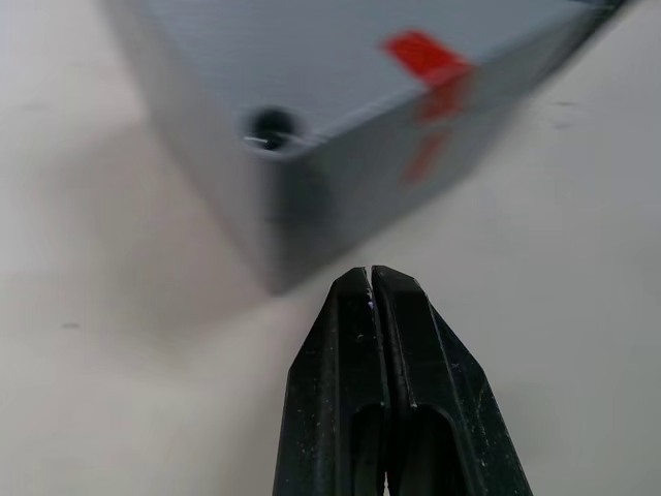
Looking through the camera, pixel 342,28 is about 68mm away.
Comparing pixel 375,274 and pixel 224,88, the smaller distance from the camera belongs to pixel 224,88.
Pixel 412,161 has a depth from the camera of 83mm.
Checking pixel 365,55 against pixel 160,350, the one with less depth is pixel 365,55.
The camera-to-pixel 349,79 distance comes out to 63mm.
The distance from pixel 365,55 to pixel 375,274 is 43mm.
